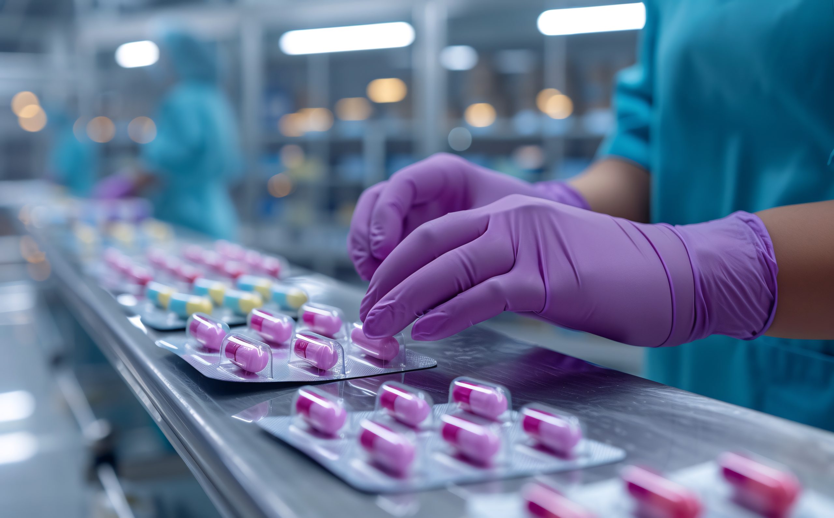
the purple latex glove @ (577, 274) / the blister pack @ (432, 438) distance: 111 millimeters
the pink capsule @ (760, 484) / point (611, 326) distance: 138 millimeters
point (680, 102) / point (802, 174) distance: 100 millimeters
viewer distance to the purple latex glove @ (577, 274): 396 millimeters
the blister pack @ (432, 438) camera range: 328 millimeters
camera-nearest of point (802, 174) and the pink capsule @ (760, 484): the pink capsule @ (760, 484)
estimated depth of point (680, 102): 577 millimeters
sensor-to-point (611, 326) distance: 406 millimeters
